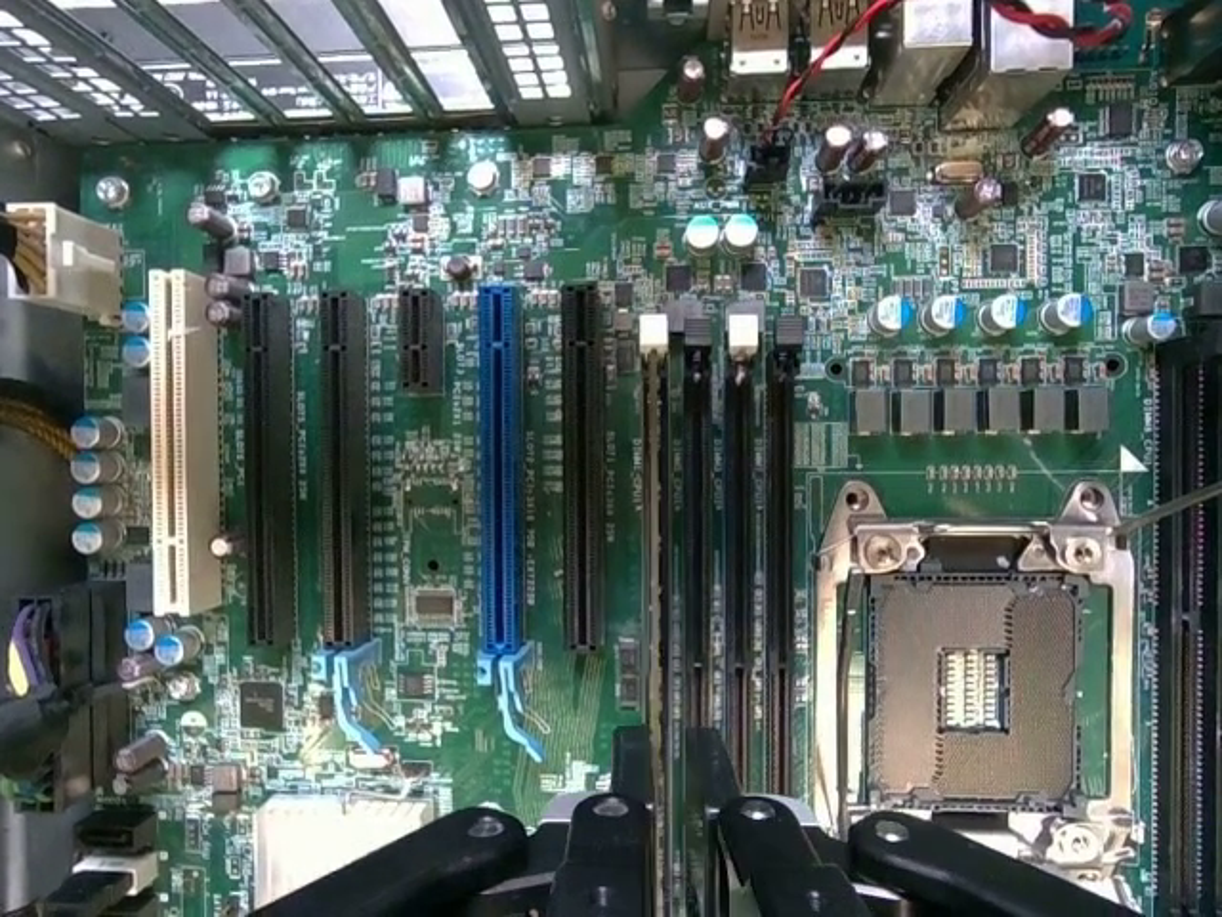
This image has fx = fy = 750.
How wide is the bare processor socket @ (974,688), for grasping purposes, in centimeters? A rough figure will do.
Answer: Roughly 5 cm.
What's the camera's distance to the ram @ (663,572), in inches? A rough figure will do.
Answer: Roughly 7 in.
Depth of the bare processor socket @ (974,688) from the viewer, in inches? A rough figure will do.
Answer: Its depth is about 7 in.
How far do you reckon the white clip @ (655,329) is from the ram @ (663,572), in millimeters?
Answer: 60 mm
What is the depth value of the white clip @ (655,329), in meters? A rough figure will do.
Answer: Close to 0.17 m.
